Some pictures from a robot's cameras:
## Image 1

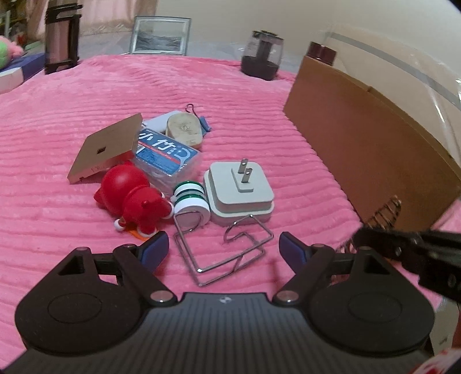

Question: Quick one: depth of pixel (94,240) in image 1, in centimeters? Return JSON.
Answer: {"value_cm": 15}

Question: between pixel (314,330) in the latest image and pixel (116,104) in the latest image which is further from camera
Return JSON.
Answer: {"value": "pixel (116,104) in the latest image"}

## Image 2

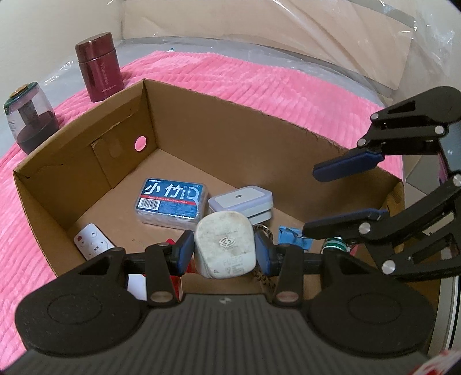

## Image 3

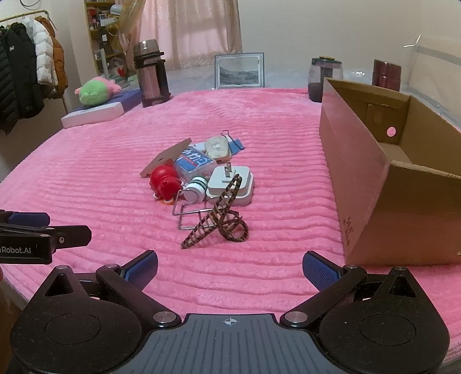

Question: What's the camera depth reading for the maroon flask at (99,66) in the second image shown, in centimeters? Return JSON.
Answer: {"value_cm": 44}

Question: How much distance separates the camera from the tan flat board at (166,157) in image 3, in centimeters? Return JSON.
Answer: {"value_cm": 39}

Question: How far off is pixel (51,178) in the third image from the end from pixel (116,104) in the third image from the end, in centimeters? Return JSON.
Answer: {"value_cm": 20}

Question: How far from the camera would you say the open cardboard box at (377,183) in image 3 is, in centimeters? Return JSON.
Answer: {"value_cm": 16}

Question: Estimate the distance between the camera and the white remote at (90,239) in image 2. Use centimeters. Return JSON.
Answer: {"value_cm": 23}

